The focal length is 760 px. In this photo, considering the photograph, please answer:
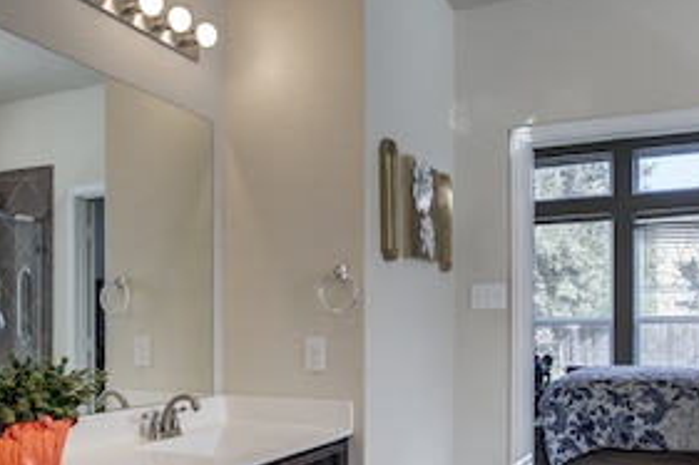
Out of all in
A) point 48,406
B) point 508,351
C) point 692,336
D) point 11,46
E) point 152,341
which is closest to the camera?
point 48,406

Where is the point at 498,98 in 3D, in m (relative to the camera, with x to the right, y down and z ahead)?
(0.68, -0.60, 3.68)

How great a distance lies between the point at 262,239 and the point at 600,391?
2817 millimetres

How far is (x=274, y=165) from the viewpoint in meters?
2.82

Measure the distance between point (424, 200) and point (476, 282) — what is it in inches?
26.7

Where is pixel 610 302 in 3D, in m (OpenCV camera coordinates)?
(2.34, 0.66, 7.03)

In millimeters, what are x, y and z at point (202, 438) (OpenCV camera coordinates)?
(-502, 704, 2489)

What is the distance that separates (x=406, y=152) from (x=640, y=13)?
1.25 m

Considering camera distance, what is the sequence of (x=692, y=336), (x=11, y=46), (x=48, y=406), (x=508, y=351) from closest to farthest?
(x=48, y=406)
(x=11, y=46)
(x=508, y=351)
(x=692, y=336)

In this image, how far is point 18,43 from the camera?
81.8 inches

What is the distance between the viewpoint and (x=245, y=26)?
293cm

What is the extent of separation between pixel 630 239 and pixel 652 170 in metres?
0.64

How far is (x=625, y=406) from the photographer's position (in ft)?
15.1

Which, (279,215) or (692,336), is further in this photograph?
(692,336)

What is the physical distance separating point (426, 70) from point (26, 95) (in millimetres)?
1782

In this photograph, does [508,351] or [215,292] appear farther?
[508,351]

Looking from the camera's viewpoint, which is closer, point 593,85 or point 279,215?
point 279,215

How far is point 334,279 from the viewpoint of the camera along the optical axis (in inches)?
105

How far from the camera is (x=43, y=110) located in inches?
84.7

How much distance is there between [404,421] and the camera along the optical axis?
2.94 meters

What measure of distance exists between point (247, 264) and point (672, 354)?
5153 millimetres

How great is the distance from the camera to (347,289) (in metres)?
2.65

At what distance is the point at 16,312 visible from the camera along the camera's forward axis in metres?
2.01
